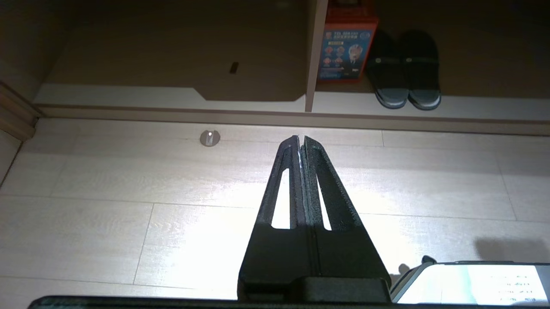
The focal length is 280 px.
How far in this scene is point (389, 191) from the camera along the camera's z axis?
28.94 inches

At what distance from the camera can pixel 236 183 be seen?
0.749 meters

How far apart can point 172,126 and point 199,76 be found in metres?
0.166

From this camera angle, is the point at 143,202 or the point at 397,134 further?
the point at 397,134

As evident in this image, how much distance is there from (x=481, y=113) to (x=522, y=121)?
108mm

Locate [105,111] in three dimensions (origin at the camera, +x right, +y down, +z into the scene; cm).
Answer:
(-49.2, -13.0, 80.0)

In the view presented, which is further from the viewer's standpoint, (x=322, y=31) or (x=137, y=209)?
(x=137, y=209)

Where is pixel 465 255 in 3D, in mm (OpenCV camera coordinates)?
(446, 234, 653)

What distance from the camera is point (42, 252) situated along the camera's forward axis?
0.677m

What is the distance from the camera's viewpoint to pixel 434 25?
0.892 meters

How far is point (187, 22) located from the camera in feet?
2.995

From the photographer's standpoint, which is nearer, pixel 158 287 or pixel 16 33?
pixel 158 287

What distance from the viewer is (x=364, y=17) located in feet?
2.096

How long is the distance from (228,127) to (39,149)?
55.0cm

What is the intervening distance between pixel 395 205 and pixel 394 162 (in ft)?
0.411

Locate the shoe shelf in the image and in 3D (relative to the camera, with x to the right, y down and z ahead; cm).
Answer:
[472,113], at (52.7, -11.6, 74.8)

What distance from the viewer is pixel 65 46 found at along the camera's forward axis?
0.876 meters

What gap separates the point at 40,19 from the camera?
0.801 meters
